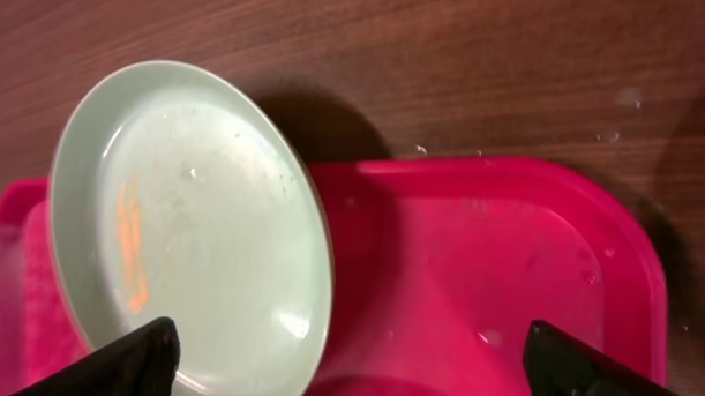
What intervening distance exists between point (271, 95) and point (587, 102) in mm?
144

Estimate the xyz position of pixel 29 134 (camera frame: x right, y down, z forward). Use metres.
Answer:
(-0.250, -0.049, 0.286)

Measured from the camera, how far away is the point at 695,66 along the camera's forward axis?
128 mm

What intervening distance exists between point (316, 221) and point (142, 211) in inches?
4.97

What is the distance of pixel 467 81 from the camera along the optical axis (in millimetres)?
158

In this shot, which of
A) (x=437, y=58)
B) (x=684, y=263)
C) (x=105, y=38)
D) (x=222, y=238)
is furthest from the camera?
(x=105, y=38)

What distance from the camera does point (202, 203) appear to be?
19.7 centimetres

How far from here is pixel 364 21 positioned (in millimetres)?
177

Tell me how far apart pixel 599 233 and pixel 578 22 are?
80mm

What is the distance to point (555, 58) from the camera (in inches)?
5.70

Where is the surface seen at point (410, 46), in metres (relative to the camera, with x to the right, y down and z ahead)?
(0.026, -0.068, 0.168)

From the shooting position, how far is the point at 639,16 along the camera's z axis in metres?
0.134

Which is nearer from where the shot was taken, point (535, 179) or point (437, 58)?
point (535, 179)

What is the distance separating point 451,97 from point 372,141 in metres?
0.040

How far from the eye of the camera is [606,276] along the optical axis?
0.135 m

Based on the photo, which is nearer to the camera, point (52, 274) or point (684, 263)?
point (684, 263)

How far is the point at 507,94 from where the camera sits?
0.152 m

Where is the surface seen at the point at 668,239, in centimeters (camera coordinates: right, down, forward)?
(11.1, 1.5, 13.1)

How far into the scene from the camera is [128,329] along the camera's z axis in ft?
0.738

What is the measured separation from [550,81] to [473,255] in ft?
0.246

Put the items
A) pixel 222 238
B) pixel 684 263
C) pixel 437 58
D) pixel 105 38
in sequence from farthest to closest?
1. pixel 105 38
2. pixel 222 238
3. pixel 437 58
4. pixel 684 263

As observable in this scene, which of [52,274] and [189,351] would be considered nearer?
[189,351]

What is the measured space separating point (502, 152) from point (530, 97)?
0.024 meters
